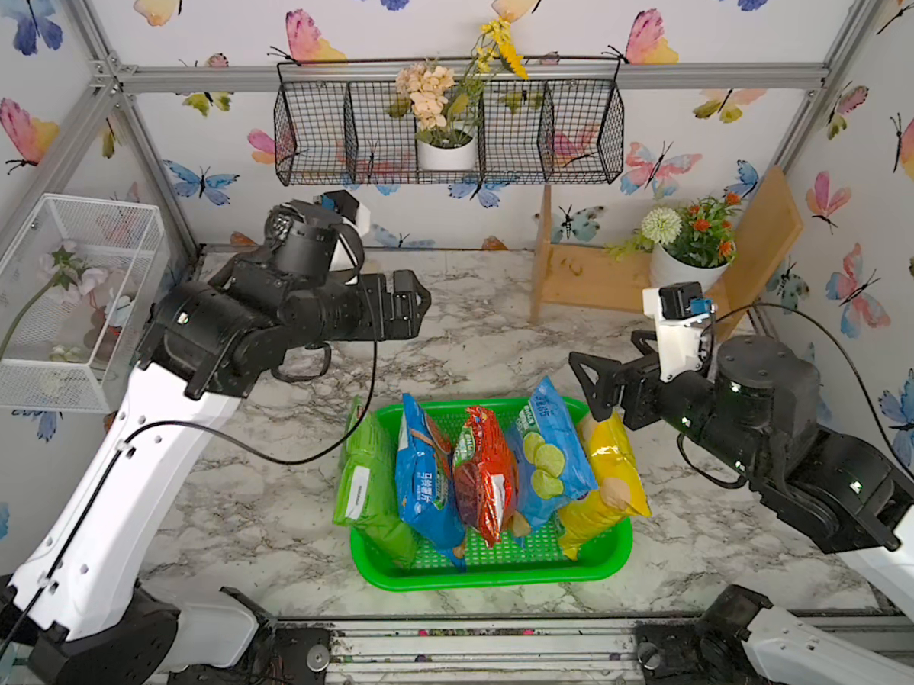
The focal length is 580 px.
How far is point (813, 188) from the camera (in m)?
1.027
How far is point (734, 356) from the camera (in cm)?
46.8
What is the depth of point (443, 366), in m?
1.049
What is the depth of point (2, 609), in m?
0.376
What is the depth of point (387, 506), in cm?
72.6
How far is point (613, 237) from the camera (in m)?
1.184
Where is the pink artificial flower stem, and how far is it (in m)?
(61, 272), 0.756 m
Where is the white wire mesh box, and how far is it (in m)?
(63, 326), 0.727 m
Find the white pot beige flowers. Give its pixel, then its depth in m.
(446, 133), 0.914 m
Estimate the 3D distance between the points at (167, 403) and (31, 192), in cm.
55.2
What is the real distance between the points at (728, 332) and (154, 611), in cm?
98.7
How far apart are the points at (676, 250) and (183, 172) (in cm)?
93.3
